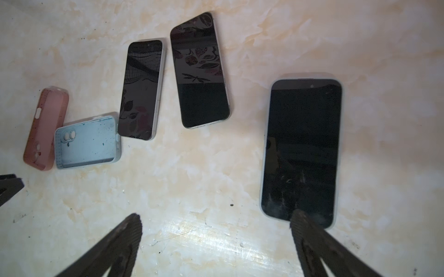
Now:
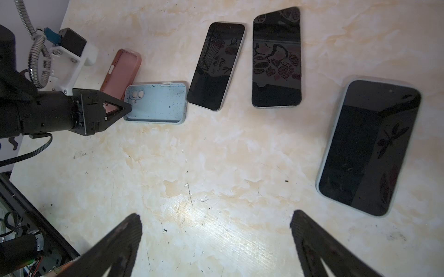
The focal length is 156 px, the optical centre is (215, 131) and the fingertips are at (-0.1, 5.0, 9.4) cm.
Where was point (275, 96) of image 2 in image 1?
[204, 112]
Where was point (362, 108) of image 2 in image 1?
[289, 109]
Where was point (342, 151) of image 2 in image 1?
[278, 161]
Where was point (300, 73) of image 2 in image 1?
[224, 82]
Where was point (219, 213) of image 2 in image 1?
[170, 256]
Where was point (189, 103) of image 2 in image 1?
[121, 136]
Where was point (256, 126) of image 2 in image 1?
[192, 148]
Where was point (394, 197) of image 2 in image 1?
[336, 201]
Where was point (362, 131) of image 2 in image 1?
[293, 135]
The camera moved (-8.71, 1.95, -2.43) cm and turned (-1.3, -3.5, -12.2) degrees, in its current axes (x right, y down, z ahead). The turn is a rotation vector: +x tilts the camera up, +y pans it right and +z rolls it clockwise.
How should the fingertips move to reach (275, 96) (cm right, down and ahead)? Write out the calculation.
In image 1: (204, 112)
Lens distortion: small
Without the rotation = (204, 112) rotated by (1.3, 3.5, 12.2) degrees = (218, 108)
Parallax in x = 218 - 275 = -57 px
Pixels from centre = 218 - 215 = 3 px
Depth = (focal length * move right - pixels from centre * move ahead) / parallax = (156 * (-8.71) - 3 * (-2.43)) / (-57) = (-1358.76 - (-7.29)) / (-57) = -1351.47 / (-57) = 23.7 cm
Right of the camera ≈ 9.1 cm
Down from the camera ≈ -5.0 cm
From the fingertips = (right, down, depth) - fingertips = (9.1, -5.0, 23.7) - (-0.1, 5.0, 9.4) = (9.2, -10.0, 14.3) cm
Between the fingers? no
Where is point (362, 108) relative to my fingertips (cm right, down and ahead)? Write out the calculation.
In image 1: (289, 109)
Lens distortion: small
Without the rotation = (289, 109) rotated by (1.3, 3.5, 12.2) degrees = (305, 122)
Parallax in x = 305 - 362 = -57 px
Pixels from centre = 305 - 215 = 90 px
Depth = (focal length * move right - pixels from centre * move ahead) / parallax = (156 * (-8.71) - 90 * (-2.43)) / (-57) = (-1358.76 - (-218.7)) / (-57) = -1140.06 / (-57) = 20.0 cm
Right of the camera ≈ 18.9 cm
Down from the camera ≈ -2.8 cm
From the fingertips = (right, down, depth) - fingertips = (18.9, -2.8, 20.0) - (-0.1, 5.0, 9.4) = (19.0, -7.8, 10.6) cm
Between the fingers? no
